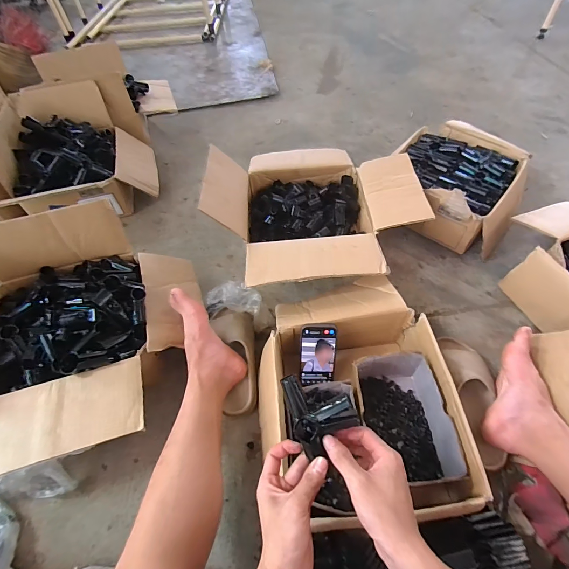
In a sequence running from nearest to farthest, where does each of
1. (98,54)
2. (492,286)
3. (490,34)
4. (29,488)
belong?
(29,488)
(492,286)
(98,54)
(490,34)

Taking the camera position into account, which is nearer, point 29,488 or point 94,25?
point 29,488

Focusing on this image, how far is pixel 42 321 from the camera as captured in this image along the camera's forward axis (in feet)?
2.14

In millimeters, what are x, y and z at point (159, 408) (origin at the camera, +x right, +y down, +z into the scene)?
(-267, 264, 688)

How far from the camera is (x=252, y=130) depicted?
4.273 feet

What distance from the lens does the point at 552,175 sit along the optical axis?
3.509 ft

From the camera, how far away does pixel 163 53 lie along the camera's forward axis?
5.639 ft

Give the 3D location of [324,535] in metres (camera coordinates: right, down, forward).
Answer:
(0.065, 0.407, 0.523)

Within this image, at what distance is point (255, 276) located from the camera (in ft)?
2.26

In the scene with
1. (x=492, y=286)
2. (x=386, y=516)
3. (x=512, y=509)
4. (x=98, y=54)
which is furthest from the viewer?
(x=98, y=54)

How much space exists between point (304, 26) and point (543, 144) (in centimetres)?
150.6

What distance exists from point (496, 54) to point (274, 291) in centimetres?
178.4

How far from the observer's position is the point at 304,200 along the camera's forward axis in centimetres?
91.3

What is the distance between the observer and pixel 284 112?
1370 mm

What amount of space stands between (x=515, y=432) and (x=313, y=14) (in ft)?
7.88

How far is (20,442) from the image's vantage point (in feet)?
1.72

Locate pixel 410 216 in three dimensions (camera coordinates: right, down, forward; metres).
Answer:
(0.297, -0.159, 0.759)

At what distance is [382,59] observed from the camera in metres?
1.63

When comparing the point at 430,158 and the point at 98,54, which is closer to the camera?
the point at 430,158

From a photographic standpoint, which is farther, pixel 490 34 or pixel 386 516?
pixel 490 34

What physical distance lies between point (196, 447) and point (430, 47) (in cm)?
221.6

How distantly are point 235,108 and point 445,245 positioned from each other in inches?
42.60

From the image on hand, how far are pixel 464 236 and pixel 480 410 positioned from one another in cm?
44.0
